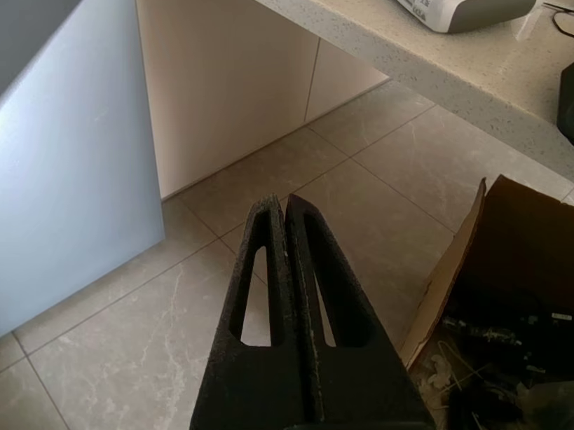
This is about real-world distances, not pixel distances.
the point at [69, 267] to the point at [53, 357] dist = 22.8 centimetres
the point at [112, 392]-to-point at [274, 19] depth gap = 16.3 centimetres
distance camera to the point at [432, 8] = 54.0 centimetres
more distant of the point at [224, 101] / the point at [439, 82] = the point at [224, 101]
depth at the point at [69, 267] = 109.5 centimetres
estimated depth of the point at [53, 357] = 107.9 centimetres
